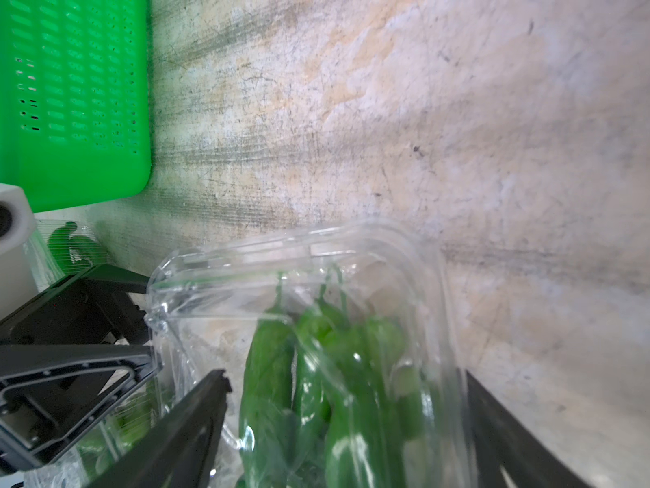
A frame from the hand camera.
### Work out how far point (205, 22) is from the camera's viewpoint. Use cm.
19.5cm.

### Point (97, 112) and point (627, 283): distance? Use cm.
30.5cm.

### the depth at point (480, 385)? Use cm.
8.2cm.

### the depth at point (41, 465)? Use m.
0.150m.

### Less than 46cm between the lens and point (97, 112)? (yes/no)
Yes.

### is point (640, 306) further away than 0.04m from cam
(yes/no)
Yes.

